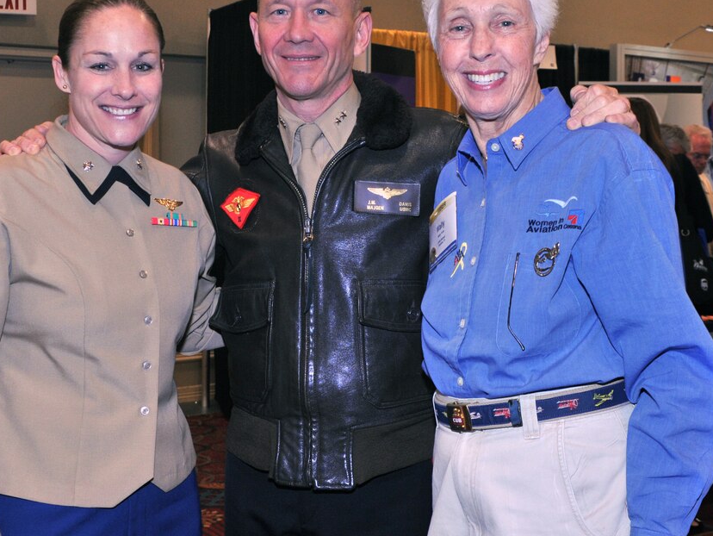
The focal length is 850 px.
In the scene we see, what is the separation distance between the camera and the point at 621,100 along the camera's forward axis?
1.51 meters

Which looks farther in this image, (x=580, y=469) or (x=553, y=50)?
(x=553, y=50)

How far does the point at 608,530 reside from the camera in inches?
51.1

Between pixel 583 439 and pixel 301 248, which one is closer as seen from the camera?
pixel 583 439

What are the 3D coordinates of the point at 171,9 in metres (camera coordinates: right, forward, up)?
(-1.44, 6.58, 2.00)

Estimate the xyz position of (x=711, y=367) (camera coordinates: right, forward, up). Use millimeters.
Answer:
(513, 1224, -144)

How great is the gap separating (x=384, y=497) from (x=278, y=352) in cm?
37

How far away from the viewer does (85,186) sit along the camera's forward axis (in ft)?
5.36

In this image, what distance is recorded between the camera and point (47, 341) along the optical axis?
1.52 metres

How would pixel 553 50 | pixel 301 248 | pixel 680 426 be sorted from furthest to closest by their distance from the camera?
1. pixel 553 50
2. pixel 301 248
3. pixel 680 426

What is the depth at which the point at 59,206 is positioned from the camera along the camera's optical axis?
5.19 ft

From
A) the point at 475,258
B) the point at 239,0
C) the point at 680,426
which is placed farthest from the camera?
the point at 239,0

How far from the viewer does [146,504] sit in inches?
62.6

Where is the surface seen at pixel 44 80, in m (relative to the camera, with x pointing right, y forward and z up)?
(-2.35, 6.38, 1.41)

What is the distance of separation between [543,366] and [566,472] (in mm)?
164

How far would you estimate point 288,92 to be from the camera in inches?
73.8

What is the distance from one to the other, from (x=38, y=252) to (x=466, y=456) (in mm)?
826

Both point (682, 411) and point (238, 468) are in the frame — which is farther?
point (238, 468)

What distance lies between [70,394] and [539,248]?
33.9 inches

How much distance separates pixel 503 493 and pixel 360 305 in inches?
22.1

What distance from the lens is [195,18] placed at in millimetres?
6697

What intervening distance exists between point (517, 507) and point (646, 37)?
8.75 meters

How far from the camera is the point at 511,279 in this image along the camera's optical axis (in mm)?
1378
